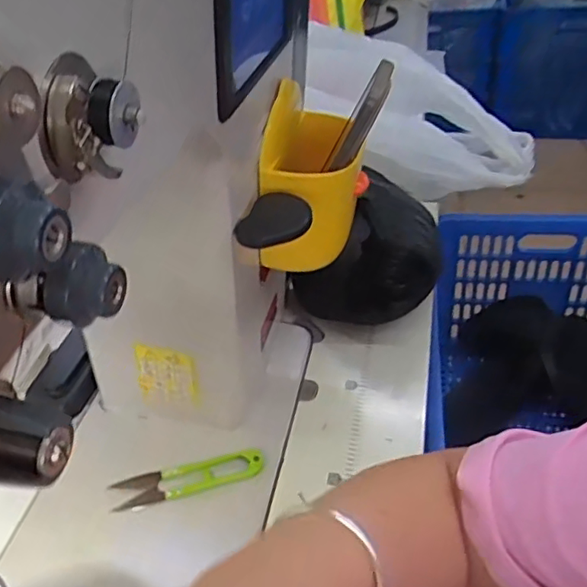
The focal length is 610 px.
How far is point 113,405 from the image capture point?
53.8 centimetres

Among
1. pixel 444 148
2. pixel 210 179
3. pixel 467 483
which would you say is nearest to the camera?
pixel 467 483

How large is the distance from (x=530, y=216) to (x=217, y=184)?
753 mm

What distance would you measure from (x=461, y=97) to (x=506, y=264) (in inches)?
15.49

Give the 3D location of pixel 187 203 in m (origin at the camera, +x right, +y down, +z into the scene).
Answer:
(-0.066, -0.056, 0.382)

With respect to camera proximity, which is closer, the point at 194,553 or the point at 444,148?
the point at 194,553

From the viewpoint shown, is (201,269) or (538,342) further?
(538,342)

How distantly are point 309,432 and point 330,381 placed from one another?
57 mm

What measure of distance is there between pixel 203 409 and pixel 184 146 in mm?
243

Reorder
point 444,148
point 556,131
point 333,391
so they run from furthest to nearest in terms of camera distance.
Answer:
1. point 556,131
2. point 444,148
3. point 333,391

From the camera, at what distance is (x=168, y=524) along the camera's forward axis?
0.460 meters

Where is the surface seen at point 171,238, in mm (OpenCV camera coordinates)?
(-78, -35, 391)

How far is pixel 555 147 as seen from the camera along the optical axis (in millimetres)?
2052

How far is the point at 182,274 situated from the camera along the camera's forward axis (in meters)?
0.402

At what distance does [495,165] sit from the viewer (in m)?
0.768

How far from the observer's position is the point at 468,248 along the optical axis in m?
1.063

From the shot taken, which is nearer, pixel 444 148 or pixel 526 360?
pixel 444 148

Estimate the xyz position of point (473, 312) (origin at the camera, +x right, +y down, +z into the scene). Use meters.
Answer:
(0.338, 0.035, 1.143)

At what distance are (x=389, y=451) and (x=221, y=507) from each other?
0.480 ft

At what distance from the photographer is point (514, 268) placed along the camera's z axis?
106.1cm

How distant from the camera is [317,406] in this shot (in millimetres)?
551

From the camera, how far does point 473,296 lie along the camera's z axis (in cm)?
112.6

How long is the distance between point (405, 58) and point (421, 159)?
126 millimetres
